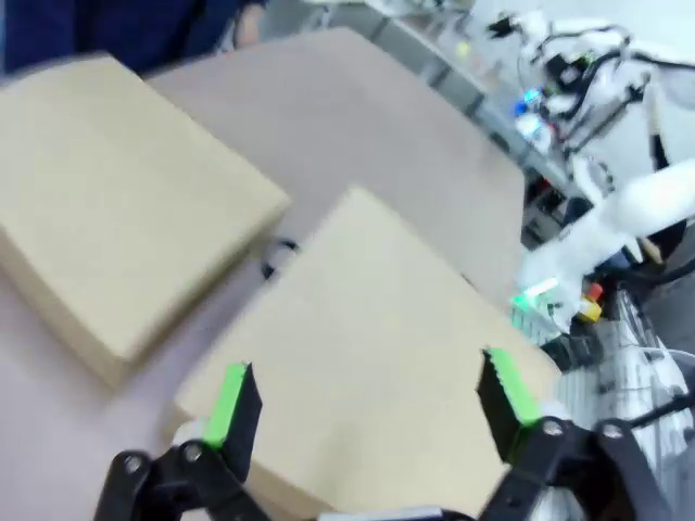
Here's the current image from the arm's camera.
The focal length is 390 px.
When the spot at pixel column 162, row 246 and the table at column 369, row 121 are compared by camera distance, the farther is the table at column 369, row 121.
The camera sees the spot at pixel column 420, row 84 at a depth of 859 mm.
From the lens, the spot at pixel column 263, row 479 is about 206 mm away.
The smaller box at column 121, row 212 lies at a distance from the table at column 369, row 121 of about 489 mm.
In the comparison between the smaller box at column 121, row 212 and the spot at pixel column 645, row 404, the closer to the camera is the smaller box at column 121, row 212.
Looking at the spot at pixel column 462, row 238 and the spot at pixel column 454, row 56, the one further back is the spot at pixel column 454, row 56.
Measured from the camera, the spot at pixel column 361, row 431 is 229 mm away.
